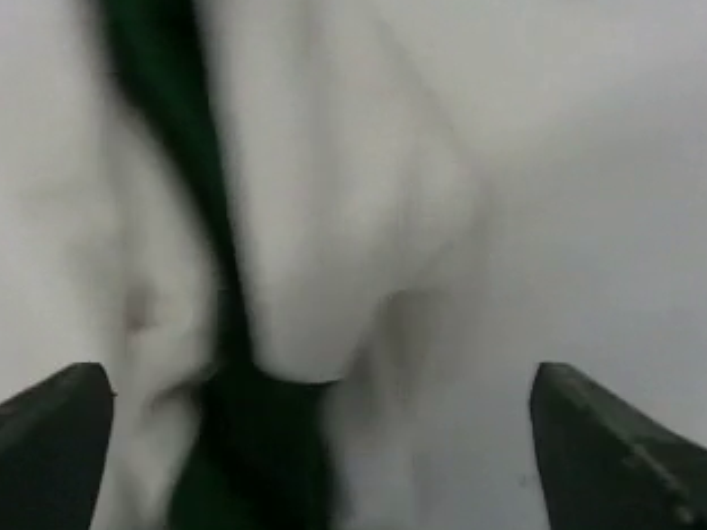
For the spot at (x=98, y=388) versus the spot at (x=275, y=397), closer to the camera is the spot at (x=98, y=388).
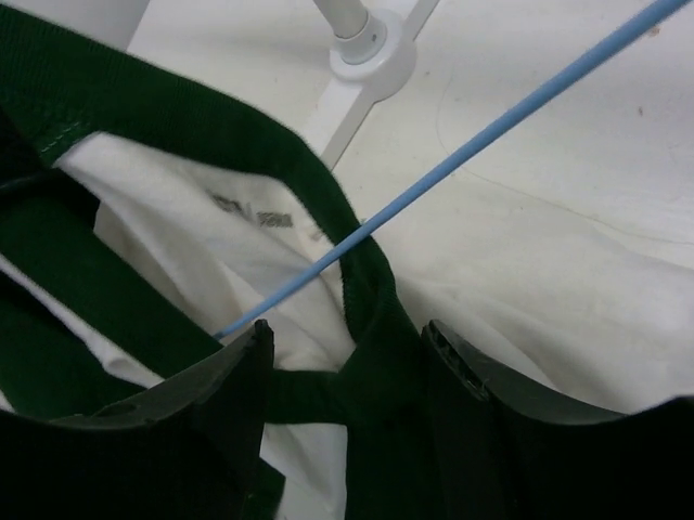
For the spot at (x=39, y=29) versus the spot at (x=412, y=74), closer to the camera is the spot at (x=39, y=29).
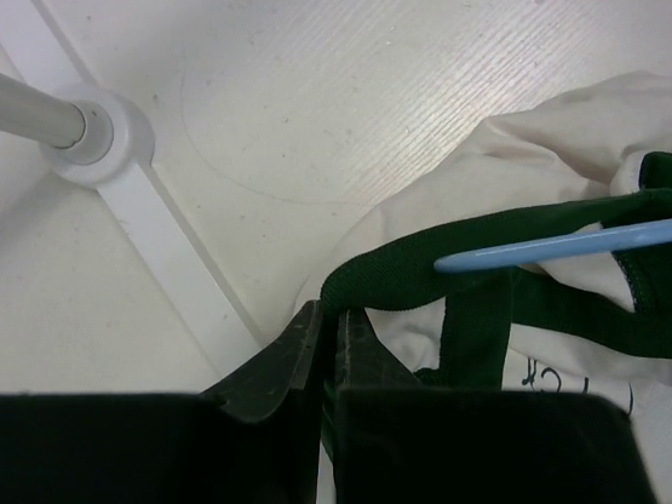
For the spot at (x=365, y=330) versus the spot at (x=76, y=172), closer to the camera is the spot at (x=365, y=330).
